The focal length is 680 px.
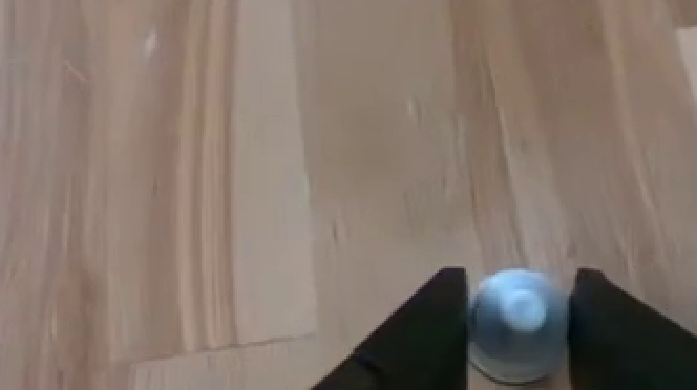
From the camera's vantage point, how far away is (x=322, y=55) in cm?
16.1

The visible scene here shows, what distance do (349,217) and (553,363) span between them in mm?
56

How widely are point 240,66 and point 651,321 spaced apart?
0.113 meters

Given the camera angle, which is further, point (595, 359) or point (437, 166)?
point (437, 166)

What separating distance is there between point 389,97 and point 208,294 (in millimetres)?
58

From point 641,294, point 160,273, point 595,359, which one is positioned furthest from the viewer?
point 160,273

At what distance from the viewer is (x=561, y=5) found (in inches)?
6.05

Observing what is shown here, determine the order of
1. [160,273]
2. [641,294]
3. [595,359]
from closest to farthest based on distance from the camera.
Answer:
[595,359] → [641,294] → [160,273]

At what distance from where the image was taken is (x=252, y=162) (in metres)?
0.156

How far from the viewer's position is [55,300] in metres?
0.155

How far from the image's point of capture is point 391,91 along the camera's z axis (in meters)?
0.155

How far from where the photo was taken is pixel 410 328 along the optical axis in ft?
0.270

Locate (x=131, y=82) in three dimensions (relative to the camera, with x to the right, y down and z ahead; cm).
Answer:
(-4.9, -2.6, 16.7)

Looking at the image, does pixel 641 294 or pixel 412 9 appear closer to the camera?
pixel 641 294

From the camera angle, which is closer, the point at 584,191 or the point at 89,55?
the point at 584,191

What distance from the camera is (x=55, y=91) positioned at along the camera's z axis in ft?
0.557

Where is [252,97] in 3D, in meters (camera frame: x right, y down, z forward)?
(-0.021, -0.022, 0.161)

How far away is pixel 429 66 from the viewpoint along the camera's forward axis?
0.509 feet

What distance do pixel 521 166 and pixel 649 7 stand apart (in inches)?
1.98

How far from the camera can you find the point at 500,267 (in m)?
0.139

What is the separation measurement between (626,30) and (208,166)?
10.0cm

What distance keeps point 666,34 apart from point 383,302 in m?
0.089

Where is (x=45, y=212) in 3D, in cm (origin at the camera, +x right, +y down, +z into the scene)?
(-6.5, 0.4, 16.1)
